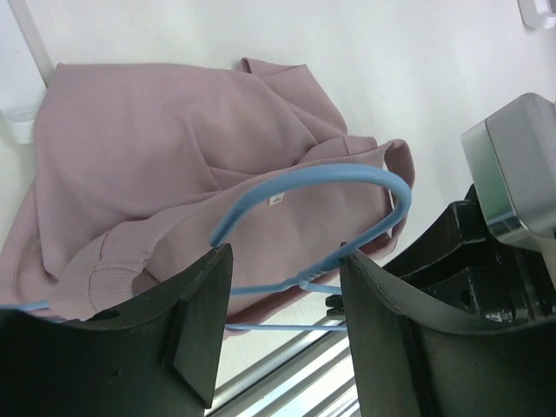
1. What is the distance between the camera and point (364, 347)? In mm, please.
103 mm
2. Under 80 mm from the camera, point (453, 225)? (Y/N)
N
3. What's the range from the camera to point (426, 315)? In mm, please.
73 mm
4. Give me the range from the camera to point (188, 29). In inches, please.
10.8 in
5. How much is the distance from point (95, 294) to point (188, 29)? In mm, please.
215 mm
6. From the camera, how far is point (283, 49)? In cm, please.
31.2 cm
